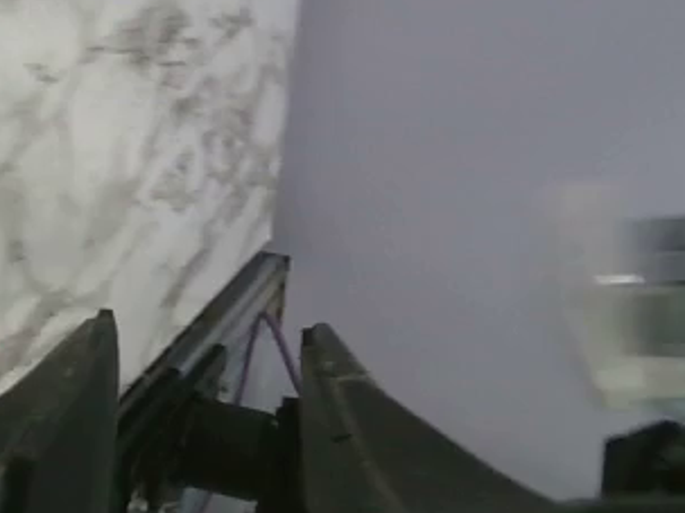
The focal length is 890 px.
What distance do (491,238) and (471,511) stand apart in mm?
791

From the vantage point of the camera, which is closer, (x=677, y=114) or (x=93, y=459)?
(x=93, y=459)

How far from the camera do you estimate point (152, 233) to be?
0.501 metres

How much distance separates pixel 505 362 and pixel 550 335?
51 mm

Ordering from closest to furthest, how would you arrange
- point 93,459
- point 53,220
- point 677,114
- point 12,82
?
1. point 93,459
2. point 12,82
3. point 53,220
4. point 677,114

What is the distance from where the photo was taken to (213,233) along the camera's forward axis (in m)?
0.633

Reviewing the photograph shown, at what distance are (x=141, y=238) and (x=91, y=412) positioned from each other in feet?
1.245

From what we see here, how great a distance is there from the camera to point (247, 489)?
1.955ft

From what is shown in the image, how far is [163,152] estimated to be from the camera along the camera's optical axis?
49.6cm

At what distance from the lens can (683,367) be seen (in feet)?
0.772

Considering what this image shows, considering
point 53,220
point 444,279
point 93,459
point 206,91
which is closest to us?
point 93,459

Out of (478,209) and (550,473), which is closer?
(478,209)

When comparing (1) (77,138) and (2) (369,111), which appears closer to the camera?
(1) (77,138)

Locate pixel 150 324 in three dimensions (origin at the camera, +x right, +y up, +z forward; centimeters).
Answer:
(-11.6, -4.1, 52.8)

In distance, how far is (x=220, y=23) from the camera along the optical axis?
21.81 inches

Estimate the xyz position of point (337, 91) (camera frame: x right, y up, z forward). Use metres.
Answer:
(-0.006, 0.155, 0.833)

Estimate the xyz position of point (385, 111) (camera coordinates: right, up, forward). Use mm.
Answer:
(38, 135, 833)

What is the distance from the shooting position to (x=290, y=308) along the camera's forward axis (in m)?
0.907

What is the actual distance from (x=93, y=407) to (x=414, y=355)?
794 millimetres

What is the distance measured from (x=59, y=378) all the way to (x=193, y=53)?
0.429 m

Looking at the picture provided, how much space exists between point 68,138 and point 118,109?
53 mm

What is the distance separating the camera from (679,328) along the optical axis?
0.772 feet

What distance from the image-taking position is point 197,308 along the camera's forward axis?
62.8cm
